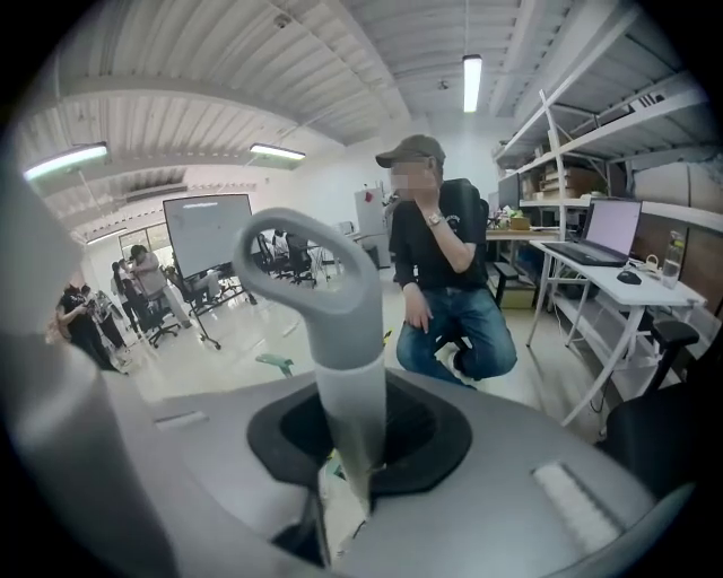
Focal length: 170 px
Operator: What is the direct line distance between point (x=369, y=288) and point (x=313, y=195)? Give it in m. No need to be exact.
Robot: 4.65 meters
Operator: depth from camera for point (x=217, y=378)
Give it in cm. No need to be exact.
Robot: About 112 centimeters.
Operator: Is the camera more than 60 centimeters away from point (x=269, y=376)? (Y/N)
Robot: Y
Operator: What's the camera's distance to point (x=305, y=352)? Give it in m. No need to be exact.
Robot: I'd estimate 1.38 meters.
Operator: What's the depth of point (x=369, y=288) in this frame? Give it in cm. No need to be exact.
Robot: It's 7 centimeters away.
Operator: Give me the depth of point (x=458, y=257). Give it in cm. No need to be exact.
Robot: I'd estimate 59 centimeters.
